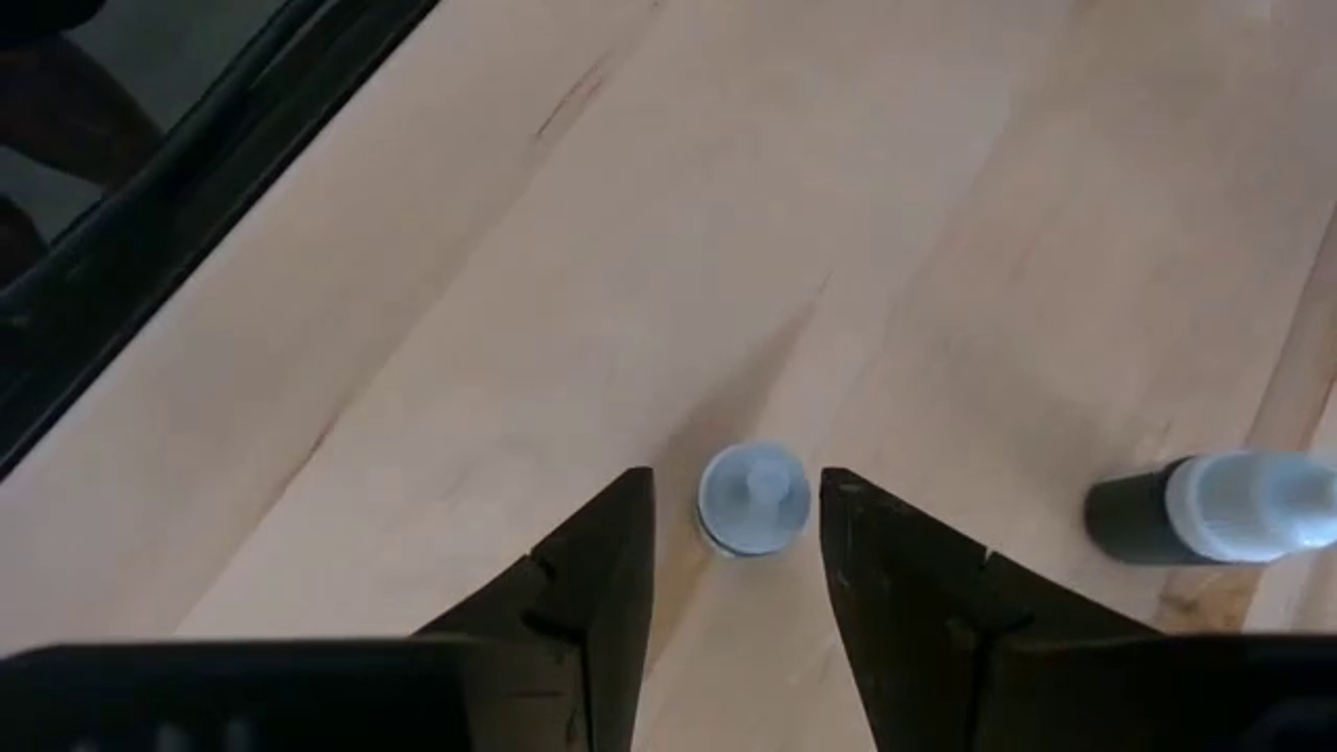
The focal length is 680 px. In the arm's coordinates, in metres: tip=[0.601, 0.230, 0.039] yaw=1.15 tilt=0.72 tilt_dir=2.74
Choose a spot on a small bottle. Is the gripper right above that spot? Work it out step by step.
Small bottle: pixel (1237, 508)
Going straight down, the gripper lands at: (736, 520)
Gap right in the image ≈ 0.076 m
Gap up in the image ≈ -0.004 m
Image right, in the arm's axes = (cos(yaw), sin(yaw)) = (cos(1.15), sin(1.15)) = (0.408, 0.913)
Image up, in the arm's axes = (-sin(yaw), cos(yaw)) = (-0.913, 0.408)
Move = gap right × image right + gap up × image up = 0.076 × (0.408, 0.913) + (-0.004) × (-0.913, 0.408) = (0.035, 0.068) m
Target = tip + move = (0.601, 0.230) + (0.035, 0.068) = (0.636, 0.298) m
Length of the move = √(0.035² + 0.068²) = 0.076 m
Lined up (within 0.02 m)? 0.076 ≥ 0.02, so no
